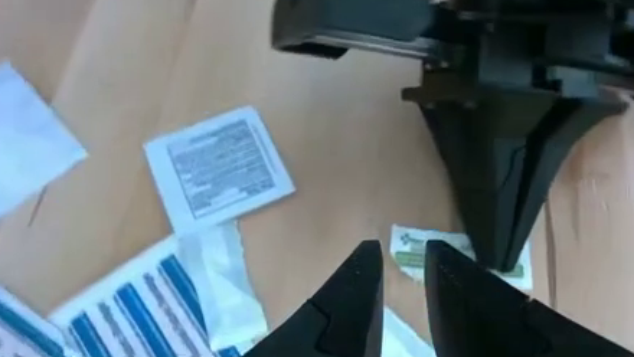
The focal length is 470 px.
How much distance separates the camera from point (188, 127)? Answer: I'd estimate 21.2 cm.
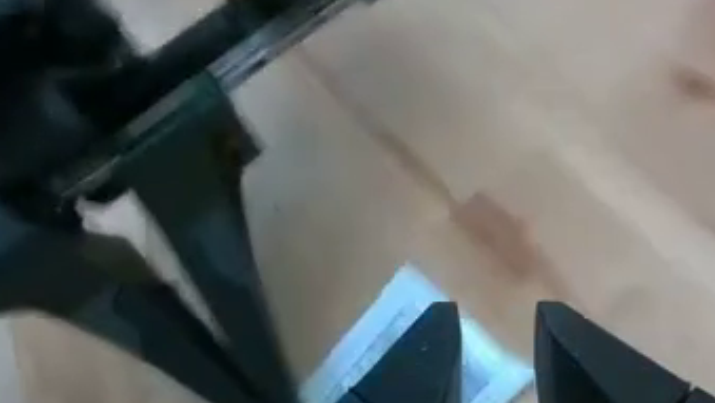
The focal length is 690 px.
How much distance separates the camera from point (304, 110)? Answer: I'd estimate 24.8 cm.
